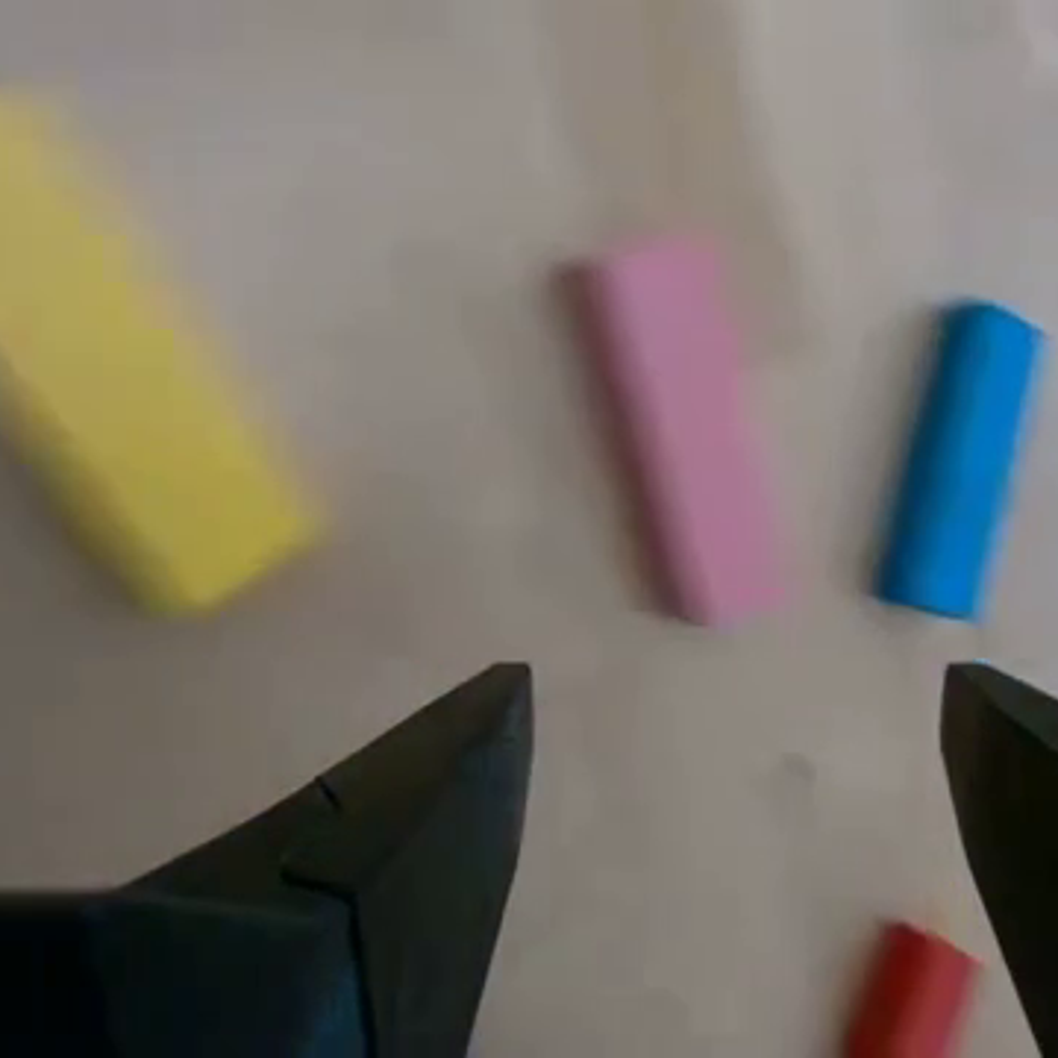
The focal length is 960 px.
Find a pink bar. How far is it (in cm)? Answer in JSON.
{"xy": [653, 283], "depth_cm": 17.8}
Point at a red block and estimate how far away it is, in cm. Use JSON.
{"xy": [915, 1000], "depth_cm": 24.1}
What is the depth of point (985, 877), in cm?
9.5
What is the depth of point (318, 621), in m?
0.165
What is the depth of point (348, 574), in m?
0.167
